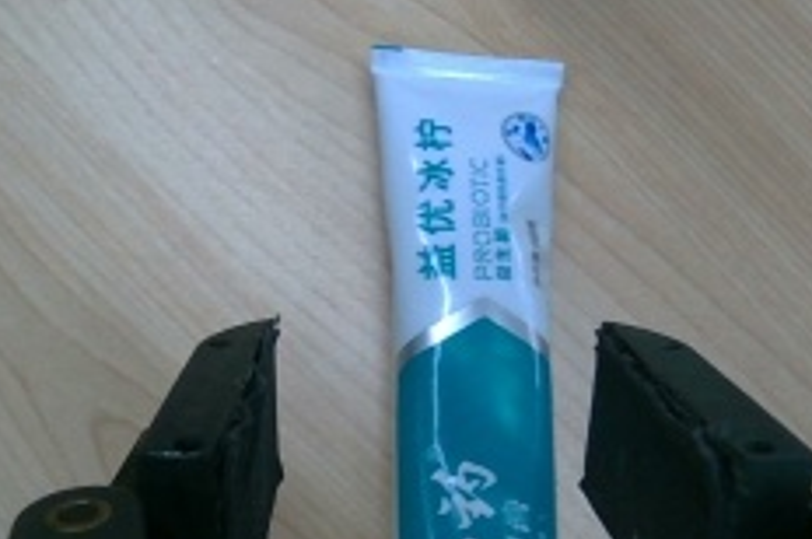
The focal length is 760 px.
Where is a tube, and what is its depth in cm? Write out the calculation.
Location: (474, 421)
Edges: (397, 399), (551, 399)
Size in the image = 551 - 397 = 154 px
Real size: about 3.2 cm
Depth = focal length * real size / size in the image = 760 * 3.2 / 154 = 15.8 cm
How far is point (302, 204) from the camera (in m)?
0.181
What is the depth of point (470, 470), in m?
0.152
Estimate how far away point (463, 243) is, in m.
0.163
